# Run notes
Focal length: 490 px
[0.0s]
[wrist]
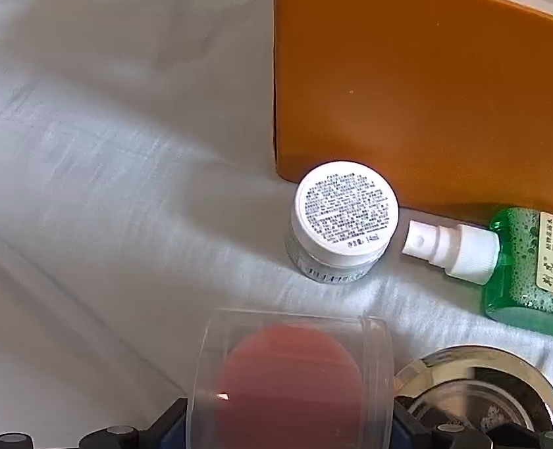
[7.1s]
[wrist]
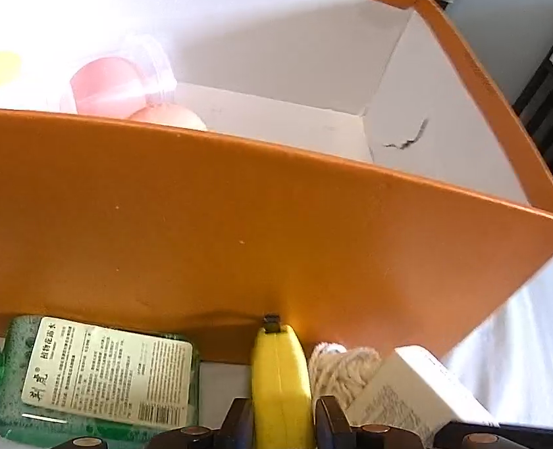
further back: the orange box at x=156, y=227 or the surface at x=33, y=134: the orange box at x=156, y=227
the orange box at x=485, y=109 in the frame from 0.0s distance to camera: 0.153 m
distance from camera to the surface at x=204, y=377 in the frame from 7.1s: 0.201 m
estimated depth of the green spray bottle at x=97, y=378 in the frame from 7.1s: 0.163 m
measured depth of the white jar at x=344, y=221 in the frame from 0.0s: 0.181 m
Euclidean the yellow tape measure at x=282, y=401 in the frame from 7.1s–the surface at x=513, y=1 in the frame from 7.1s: 1.010 m
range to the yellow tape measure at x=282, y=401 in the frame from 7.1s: 0.146 m
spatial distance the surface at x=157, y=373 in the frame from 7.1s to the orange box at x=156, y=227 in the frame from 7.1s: 0.062 m
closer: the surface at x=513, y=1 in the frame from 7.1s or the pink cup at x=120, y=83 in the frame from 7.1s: the pink cup at x=120, y=83 in the frame from 7.1s
